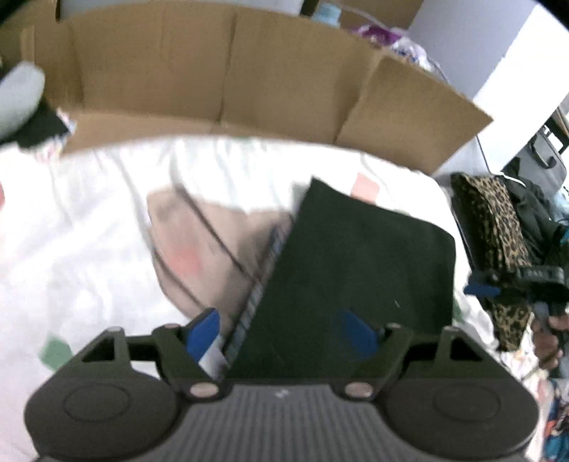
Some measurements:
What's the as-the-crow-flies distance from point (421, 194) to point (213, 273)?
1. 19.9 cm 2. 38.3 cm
2
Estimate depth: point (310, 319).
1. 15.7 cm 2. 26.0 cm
2
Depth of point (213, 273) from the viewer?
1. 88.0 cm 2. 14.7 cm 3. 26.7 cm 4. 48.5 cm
3
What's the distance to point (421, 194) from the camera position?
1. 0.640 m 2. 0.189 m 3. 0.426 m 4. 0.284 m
3
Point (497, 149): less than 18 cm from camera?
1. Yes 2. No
2
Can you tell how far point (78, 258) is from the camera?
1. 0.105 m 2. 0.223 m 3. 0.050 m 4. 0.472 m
2
